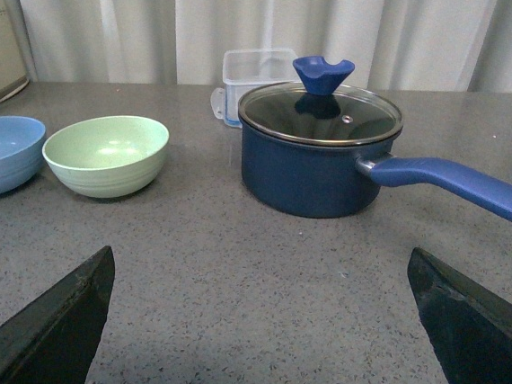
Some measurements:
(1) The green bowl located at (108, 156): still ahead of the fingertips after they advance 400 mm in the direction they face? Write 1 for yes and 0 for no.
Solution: 0
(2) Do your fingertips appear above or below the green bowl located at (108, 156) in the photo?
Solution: below
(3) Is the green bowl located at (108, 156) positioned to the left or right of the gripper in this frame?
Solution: left
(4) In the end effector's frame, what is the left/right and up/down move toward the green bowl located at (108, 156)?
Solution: 153 mm left / 129 mm down
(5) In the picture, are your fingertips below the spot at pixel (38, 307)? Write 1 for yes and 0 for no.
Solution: 0
